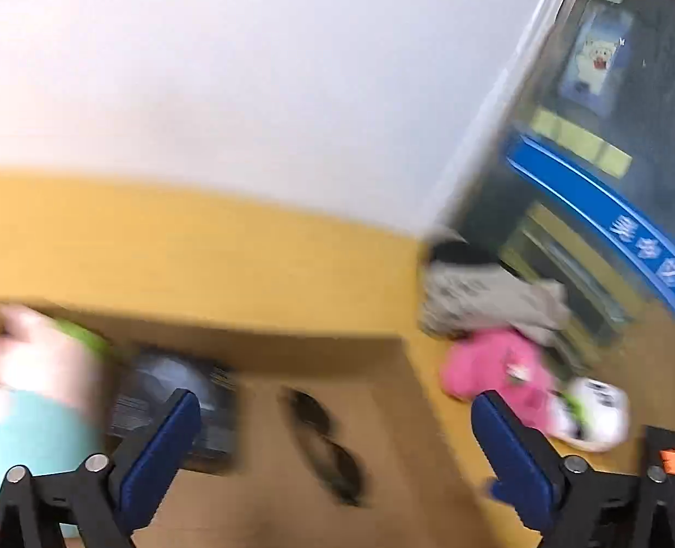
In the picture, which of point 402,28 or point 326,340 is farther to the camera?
point 402,28

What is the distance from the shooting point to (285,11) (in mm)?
502

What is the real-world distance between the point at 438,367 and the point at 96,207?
26.36 inches

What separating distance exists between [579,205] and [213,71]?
88.6cm

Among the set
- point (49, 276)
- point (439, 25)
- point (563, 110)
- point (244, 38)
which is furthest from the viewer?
point (563, 110)

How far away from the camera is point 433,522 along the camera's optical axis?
0.890 ft

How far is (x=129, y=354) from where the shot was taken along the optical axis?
27.8 cm

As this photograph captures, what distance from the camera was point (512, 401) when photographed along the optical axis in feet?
1.358

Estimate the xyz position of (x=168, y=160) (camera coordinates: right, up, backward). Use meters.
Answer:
(-0.360, 0.248, -0.625)

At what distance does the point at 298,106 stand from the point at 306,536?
73.0cm

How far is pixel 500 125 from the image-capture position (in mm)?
826

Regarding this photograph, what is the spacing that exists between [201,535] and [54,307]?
9.07 inches

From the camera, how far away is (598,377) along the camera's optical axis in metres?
0.581

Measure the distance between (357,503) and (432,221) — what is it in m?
0.856

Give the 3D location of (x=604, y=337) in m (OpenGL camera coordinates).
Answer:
(0.625, -0.137, -0.588)

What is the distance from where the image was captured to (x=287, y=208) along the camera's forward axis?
30.94 inches

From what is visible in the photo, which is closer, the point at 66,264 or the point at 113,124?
the point at 66,264

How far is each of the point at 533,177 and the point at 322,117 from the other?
1.944 feet

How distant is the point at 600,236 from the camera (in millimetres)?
620

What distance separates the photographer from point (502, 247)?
896 mm

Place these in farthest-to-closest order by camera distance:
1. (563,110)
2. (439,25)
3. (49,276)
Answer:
(563,110), (439,25), (49,276)

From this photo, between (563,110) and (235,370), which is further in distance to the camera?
(563,110)

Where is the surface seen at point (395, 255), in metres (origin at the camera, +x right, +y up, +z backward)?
(0.142, 0.046, -0.818)
